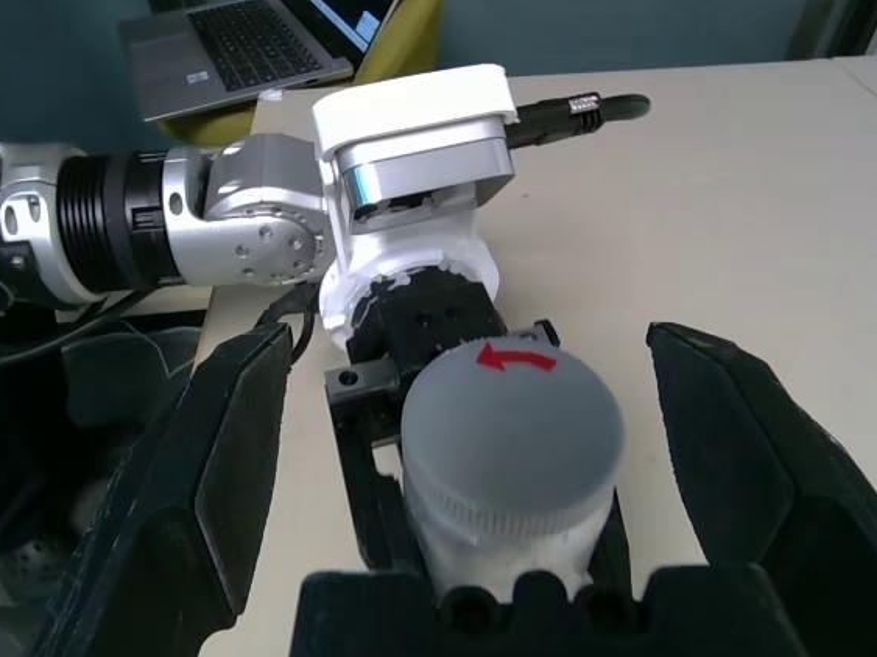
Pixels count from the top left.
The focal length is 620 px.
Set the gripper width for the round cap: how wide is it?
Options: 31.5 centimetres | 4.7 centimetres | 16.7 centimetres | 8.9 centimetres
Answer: 4.7 centimetres
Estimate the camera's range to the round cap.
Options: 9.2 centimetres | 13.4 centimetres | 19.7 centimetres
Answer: 13.4 centimetres
